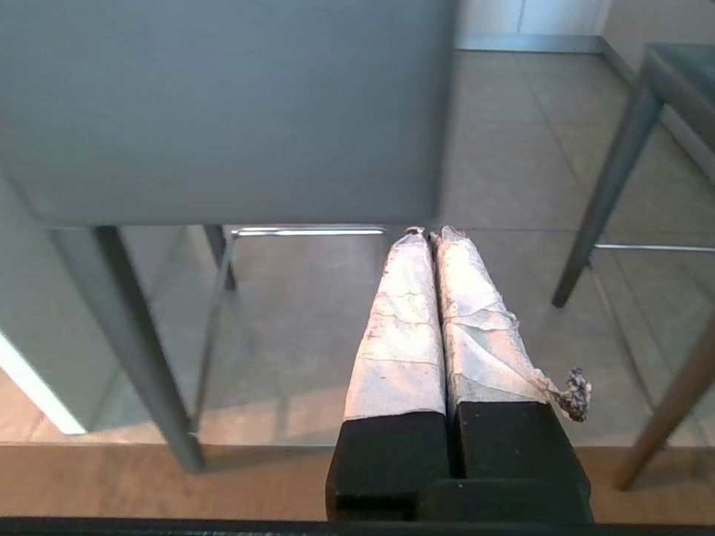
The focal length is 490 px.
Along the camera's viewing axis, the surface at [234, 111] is 0.369 m out.
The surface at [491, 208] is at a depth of 1.337 m.
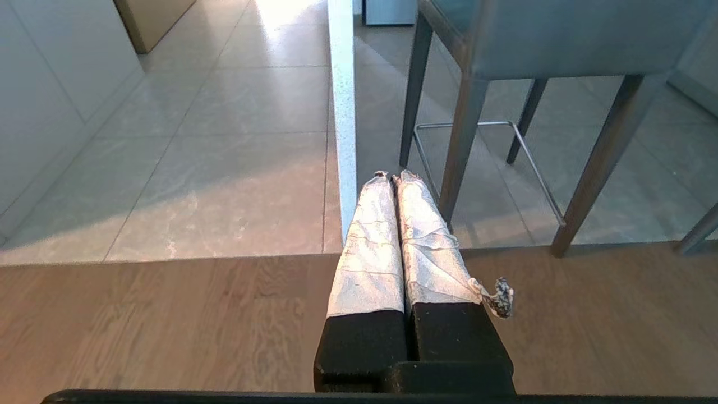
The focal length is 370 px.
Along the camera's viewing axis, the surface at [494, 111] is 1.554 m out.
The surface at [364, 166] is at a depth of 1.308 m.
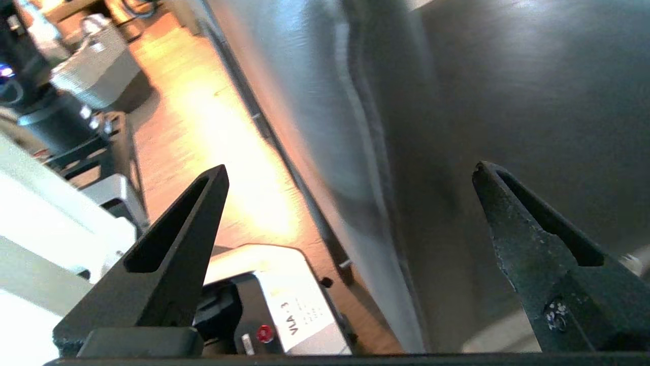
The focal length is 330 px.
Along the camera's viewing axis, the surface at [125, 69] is 2.058 m out.
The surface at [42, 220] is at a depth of 0.321 m.
